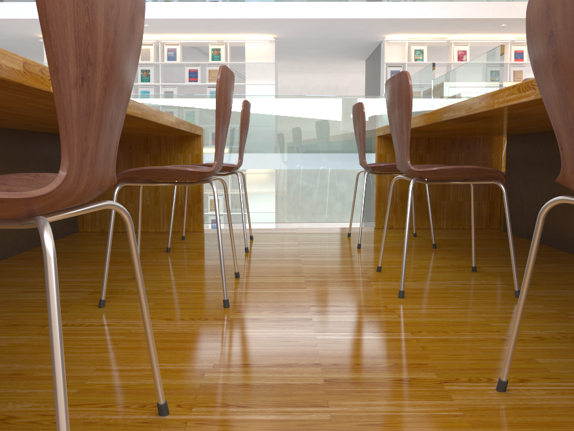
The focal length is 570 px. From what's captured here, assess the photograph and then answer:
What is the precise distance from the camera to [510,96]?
1.43 meters

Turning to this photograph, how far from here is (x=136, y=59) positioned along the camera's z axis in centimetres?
84

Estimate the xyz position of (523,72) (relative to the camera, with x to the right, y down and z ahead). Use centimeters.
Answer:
(380, -229, 924)

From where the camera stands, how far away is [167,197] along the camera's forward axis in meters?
3.31

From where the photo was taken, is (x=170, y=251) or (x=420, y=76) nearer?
(x=170, y=251)

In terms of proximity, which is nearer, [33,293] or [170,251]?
[33,293]

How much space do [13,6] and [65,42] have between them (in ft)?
27.9

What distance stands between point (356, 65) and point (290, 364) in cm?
1135

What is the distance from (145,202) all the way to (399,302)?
200cm

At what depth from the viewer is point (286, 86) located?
43.4 feet

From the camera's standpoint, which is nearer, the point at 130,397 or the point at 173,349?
the point at 130,397

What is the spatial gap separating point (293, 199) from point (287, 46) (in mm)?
6997

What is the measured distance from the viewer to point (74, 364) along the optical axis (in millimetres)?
1192

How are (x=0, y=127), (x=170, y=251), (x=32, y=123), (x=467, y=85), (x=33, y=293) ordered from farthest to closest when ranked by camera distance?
(x=467, y=85) → (x=170, y=251) → (x=0, y=127) → (x=32, y=123) → (x=33, y=293)

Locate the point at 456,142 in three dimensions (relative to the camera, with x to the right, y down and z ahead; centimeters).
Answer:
(102, -44, 345)

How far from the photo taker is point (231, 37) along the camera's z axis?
909 cm

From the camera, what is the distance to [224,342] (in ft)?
4.37

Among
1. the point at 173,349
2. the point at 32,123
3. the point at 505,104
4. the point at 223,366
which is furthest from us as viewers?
the point at 32,123

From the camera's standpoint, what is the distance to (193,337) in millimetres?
1371

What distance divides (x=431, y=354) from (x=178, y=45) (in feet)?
28.3

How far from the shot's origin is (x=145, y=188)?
3.31m

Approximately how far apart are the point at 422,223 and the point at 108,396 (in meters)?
2.74

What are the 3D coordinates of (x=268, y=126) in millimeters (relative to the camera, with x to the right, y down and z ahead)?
(-111, -533, 3437)
